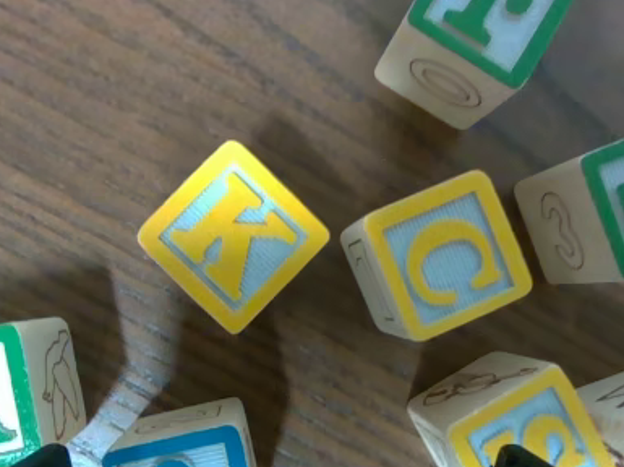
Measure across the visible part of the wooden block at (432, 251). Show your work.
Real span ≈ 3.0 cm
Opposite edges: (409, 196), (463, 323)
Span in pixels = √((463 − 409)² + (323 − 196)²) = 138 px
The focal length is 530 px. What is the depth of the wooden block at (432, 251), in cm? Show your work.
Depth = focal length × real span ÷ span in pixels = 530 × 3.0 ÷ 138 = 11.5 cm
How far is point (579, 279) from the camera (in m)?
0.13
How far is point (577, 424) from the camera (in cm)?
11.4
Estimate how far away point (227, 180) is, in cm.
11.0
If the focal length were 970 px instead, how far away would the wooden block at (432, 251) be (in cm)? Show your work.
Depth = focal length × real span ÷ span in pixels = 970 × 3.0 ÷ 138 = 21.1 cm
